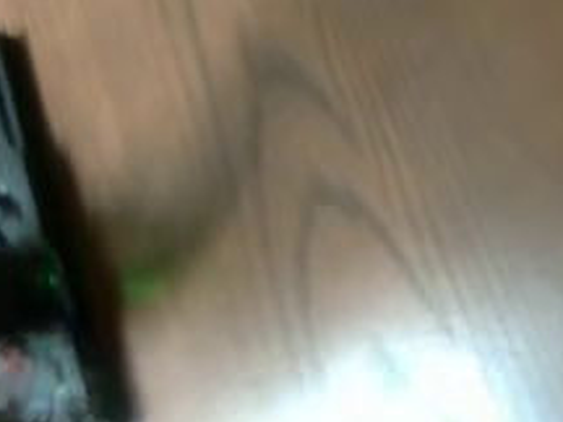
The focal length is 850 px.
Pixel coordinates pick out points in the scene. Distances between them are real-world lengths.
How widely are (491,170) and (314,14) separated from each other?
15.4cm

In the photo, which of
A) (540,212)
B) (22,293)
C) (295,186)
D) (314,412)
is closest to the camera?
(540,212)

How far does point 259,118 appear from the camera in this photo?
51.3 centimetres

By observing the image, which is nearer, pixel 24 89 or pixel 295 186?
pixel 295 186

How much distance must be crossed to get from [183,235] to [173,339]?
0.203ft

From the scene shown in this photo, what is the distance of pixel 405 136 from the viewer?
1.493 ft

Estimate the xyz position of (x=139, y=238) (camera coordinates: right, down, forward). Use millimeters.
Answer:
(-85, 16, 547)

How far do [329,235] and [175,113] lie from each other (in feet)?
0.470

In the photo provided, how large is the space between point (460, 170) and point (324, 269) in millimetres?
94

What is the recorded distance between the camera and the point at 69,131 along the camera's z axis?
1.969 feet

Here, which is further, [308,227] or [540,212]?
[308,227]

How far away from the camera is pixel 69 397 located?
516mm

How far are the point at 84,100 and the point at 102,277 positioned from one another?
4.96 inches

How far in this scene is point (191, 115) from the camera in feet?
1.780

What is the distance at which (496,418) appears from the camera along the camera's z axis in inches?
15.74

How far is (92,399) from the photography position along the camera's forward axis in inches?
20.10

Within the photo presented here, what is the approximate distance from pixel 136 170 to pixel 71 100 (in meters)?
0.085

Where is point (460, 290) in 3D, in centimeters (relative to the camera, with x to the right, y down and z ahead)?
(9.1, 4.0, 42.2)

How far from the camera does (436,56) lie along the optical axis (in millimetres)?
454

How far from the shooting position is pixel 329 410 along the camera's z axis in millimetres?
451

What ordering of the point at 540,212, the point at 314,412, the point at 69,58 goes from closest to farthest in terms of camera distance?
the point at 540,212 → the point at 314,412 → the point at 69,58

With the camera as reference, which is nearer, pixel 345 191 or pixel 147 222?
pixel 345 191

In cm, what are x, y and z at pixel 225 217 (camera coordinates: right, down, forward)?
(-3.1, 0.3, 51.3)
